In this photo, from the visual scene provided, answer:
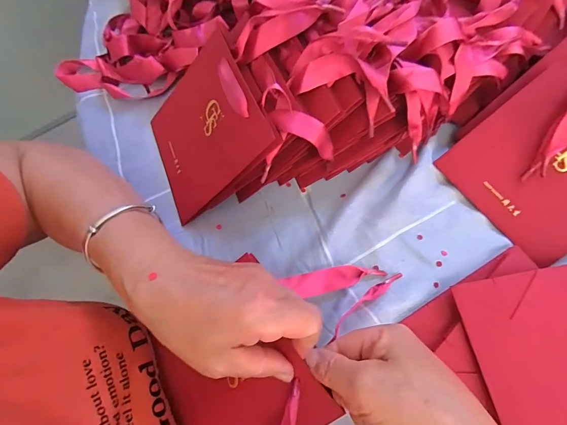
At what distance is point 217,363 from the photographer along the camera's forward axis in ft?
0.637

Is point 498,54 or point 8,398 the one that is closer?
point 8,398

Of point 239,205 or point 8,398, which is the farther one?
point 239,205

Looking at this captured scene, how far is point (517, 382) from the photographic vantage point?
239mm

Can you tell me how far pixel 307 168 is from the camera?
325mm

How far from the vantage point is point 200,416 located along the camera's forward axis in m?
0.255

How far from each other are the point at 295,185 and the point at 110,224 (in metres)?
0.177

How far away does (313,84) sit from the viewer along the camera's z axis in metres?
0.263

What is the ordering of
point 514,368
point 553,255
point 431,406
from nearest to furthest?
point 431,406 < point 514,368 < point 553,255

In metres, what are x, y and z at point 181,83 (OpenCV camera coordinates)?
(-0.112, -0.142, 0.354)

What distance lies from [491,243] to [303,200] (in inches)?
7.24

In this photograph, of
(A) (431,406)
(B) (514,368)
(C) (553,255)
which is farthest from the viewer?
(C) (553,255)

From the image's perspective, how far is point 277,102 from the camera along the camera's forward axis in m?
0.274

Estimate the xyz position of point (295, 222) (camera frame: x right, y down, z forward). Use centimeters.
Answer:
(1.2, 1.0, 31.7)

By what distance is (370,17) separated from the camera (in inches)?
10.59

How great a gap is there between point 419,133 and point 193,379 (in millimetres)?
282

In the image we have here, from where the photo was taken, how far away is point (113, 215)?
0.784 feet

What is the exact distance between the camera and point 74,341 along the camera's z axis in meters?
0.219

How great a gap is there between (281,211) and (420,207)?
0.458 ft

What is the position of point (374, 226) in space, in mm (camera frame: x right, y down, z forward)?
(88, 14, 311)

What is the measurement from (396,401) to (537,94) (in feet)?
1.017

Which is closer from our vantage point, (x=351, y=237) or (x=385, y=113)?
(x=385, y=113)

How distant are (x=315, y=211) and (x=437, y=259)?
0.124 metres
